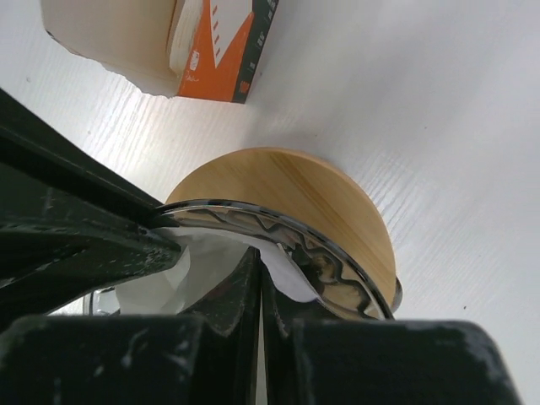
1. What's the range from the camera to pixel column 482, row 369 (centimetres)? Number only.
3.1
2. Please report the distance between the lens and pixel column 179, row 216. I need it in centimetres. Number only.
11.5
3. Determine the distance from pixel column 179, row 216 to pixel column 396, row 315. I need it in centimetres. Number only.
23.1
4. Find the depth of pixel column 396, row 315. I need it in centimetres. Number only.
27.7
